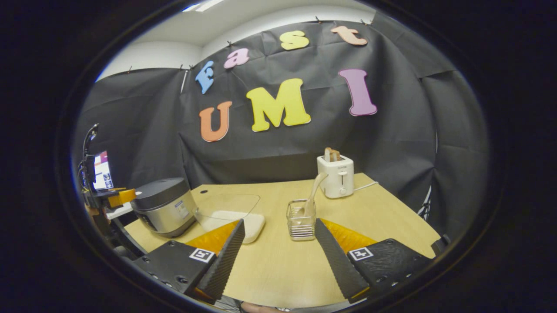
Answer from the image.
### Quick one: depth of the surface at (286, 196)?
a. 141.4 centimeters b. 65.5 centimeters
b

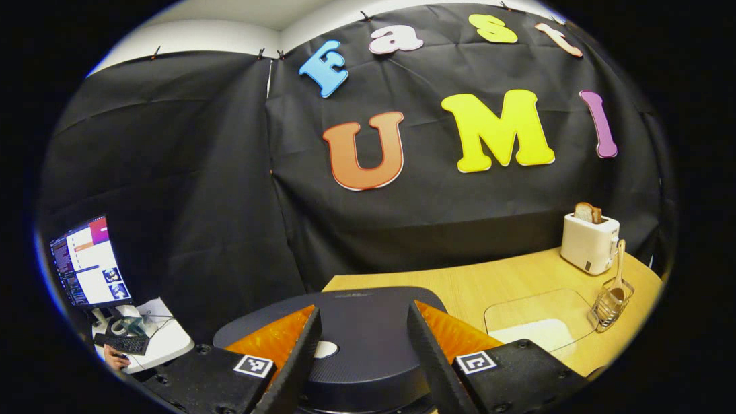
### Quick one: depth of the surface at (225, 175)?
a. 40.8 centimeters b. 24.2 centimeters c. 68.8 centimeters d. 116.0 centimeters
c

